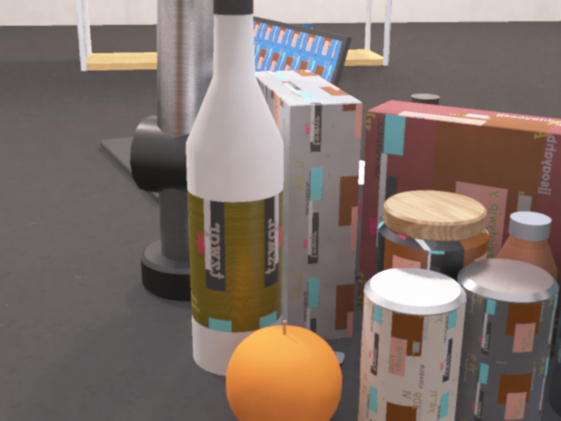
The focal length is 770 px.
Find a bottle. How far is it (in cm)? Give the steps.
Location: (234, 199)
Edges: (188, 187), (282, 187)
Apparent size = 282 - 188 = 94 px
Actual size ≈ 7.3 cm
Depth = focal length · actual size / apparent size = 770 · 7.3 / 94 = 59.8 cm
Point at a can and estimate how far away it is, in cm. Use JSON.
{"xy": [505, 340], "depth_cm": 50.0}
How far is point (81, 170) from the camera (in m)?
1.177
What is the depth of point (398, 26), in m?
3.218
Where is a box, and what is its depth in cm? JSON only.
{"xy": [317, 198], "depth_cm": 63.4}
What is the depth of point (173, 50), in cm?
70.0
